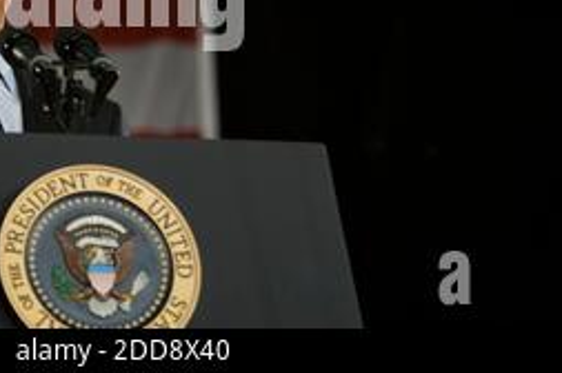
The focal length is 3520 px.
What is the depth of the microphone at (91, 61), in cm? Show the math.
Opposite edges: (72, 27), (91, 115)
True size across the view ≈ 10.6 cm
Apparent size = √((91 - 72)² + (115 - 27)²) = 90 px
Distance = focal length × true size / apparent size = 3520 × 10.6 / 90 = 414.6 cm
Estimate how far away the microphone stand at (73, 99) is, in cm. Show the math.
Opposite edges: (71, 63), (71, 127)
True size across the view ≈ 7.7 cm
Apparent size = 127 - 63 = 64 px
Distance = focal length × true size / apparent size = 3520 × 7.7 / 64 = 423.5 cm
